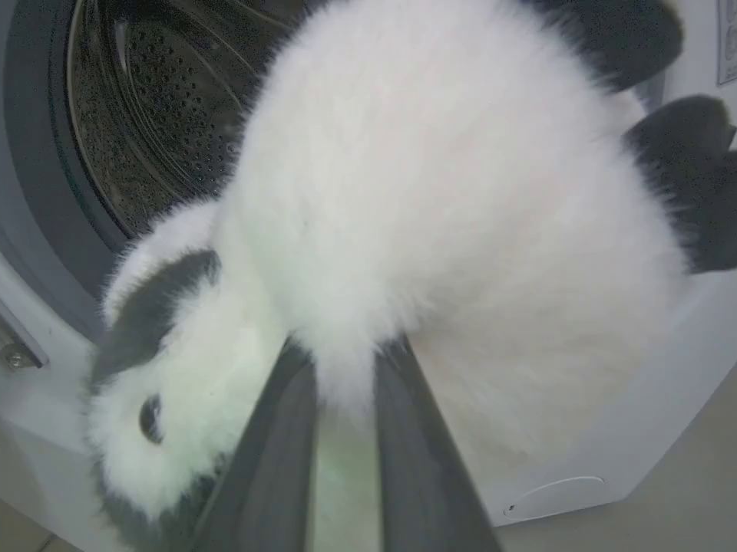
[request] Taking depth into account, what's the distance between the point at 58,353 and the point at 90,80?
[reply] About 16.6 centimetres.
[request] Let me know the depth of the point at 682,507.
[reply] About 47.8 centimetres.
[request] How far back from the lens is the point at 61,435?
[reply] About 25.1 centimetres.
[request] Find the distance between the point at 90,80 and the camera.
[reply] About 17.7 centimetres.
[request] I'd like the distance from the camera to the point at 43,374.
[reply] About 23.2 centimetres.
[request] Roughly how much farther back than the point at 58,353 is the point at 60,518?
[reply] About 9.5 centimetres.
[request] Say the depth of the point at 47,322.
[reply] About 21.1 centimetres.
